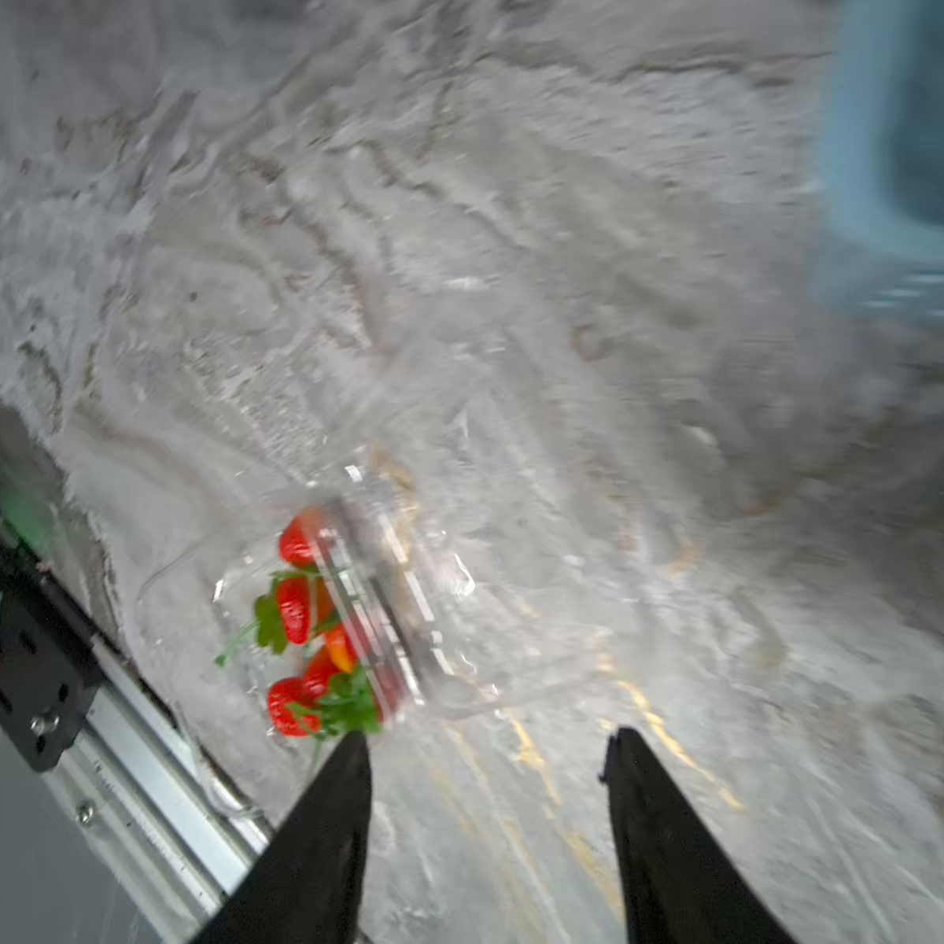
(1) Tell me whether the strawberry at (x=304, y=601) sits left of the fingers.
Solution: Yep
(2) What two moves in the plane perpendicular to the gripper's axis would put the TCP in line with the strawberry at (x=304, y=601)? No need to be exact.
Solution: The in-plane displacement from the gripper axis to the strawberry at (x=304, y=601) amounts to 8 cm left and 5 cm down.
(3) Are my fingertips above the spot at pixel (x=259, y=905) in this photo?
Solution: Yep.
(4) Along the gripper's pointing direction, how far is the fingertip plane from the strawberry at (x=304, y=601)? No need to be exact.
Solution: Projected onto the approach axis, the distance from the fingertips to the strawberry at (x=304, y=601) comes to 10 cm.
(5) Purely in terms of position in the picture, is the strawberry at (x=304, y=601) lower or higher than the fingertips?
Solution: In the picture, the strawberry at (x=304, y=601) appears higher than the fingertips.
